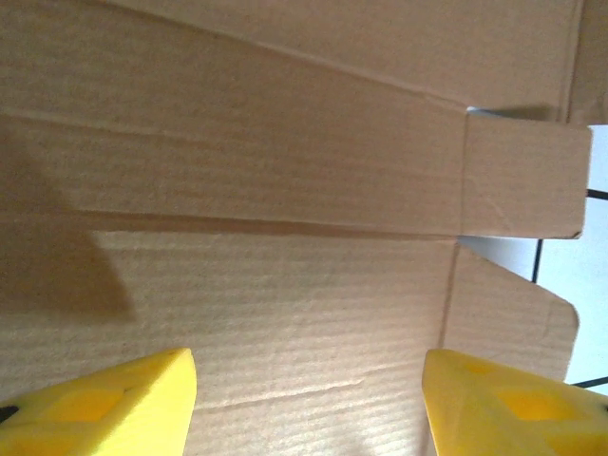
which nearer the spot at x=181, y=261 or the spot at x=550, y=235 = spot at x=181, y=261
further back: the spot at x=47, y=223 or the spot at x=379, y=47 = spot at x=379, y=47
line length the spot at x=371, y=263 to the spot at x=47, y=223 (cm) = 9.4
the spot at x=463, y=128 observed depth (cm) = 14.0
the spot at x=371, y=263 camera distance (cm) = 12.9
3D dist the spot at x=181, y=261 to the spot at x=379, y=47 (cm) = 9.1
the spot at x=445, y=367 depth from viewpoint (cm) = 8.0
